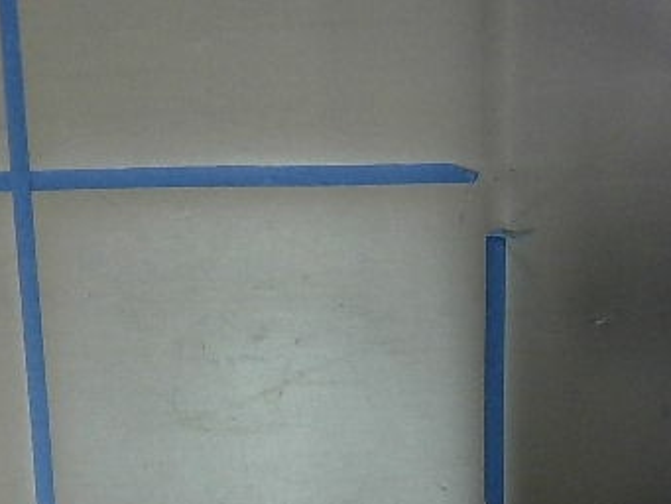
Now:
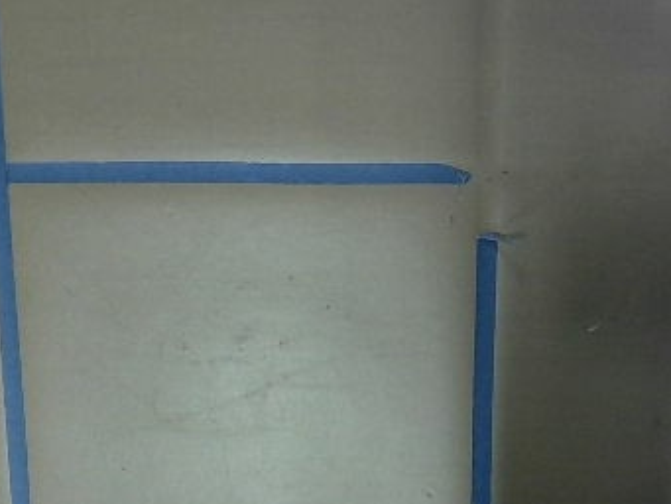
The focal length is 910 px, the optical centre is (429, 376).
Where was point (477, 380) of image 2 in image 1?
[488, 375]
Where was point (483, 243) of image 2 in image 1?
[492, 240]
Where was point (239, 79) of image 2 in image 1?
[253, 86]
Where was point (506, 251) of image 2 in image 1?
[515, 247]
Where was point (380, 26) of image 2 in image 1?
[389, 32]
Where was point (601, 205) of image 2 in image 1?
[606, 201]
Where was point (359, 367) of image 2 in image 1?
[372, 363]
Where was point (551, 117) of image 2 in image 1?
[557, 116]
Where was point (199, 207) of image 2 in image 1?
[216, 210]
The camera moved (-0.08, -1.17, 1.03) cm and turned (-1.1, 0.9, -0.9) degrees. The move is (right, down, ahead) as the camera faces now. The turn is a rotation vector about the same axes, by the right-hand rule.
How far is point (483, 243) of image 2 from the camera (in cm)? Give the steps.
In image 1: (492, 240)
Lens distortion: small
With the camera's turn undone = (492, 240) rotated by (1.1, -0.9, 0.9) degrees = (480, 223)
Disparity in y = 223 - 243 = -20 px
Pixels from centre = 223 - 376 = -153 px
Depth = (focal length · move down - pixels from centre · move ahead) / disparity = (910 · (-1.17) - (-153) · 1.03) / (-20) = (-1064.7 - (-157.59)) / (-20) = -907.11 / (-20) = 45.4 cm
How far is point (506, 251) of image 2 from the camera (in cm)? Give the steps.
In image 1: (515, 247)
Lens distortion: small
With the camera's turn undone = (515, 247) rotated by (1.1, -0.9, 0.9) degrees = (503, 231)
Disparity in y = 231 - 251 = -20 px
Pixels from centre = 231 - 376 = -145 px
Depth = (focal length · move down - pixels from centre · move ahead) / disparity = (910 · (-1.17) - (-145) · 1.03) / (-20) = (-1064.7 - (-149.35)) / (-20) = -915.35 / (-20) = 45.8 cm
